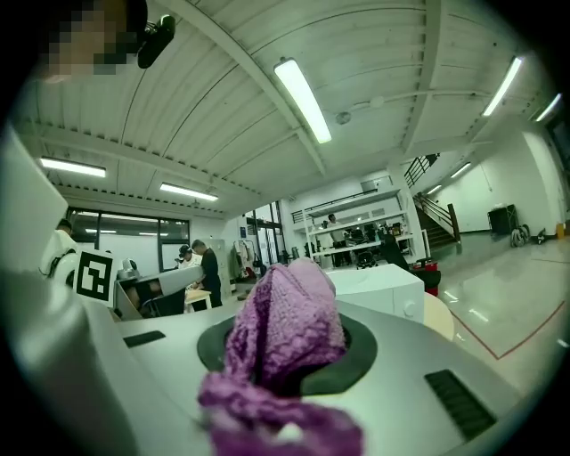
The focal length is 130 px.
which farther the spot at (354, 152) or the spot at (178, 186): The spot at (354, 152)
the spot at (385, 255) or the spot at (196, 302) nearer camera: The spot at (385, 255)
viewer distance to the spot at (195, 255): 2.18 meters
depth at the spot at (294, 188): 3.42 meters
measured depth of the spot at (209, 223): 4.23 meters
